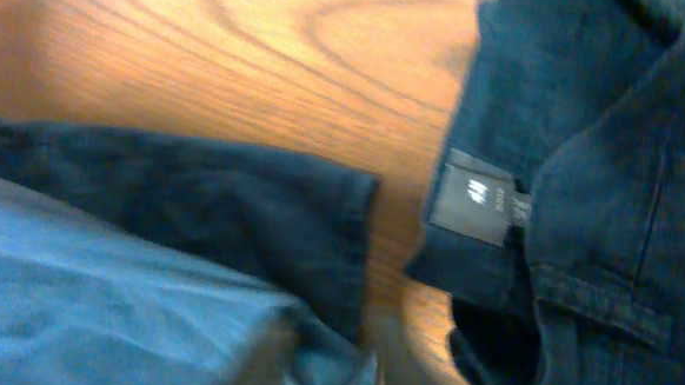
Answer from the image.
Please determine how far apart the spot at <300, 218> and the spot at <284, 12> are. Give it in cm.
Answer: A straight line from the spot at <300, 218> to the spot at <284, 12> would be 16.0 centimeters long.
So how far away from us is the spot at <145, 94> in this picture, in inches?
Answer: Seen from the camera, the spot at <145, 94> lies at a depth of 10.9 inches.
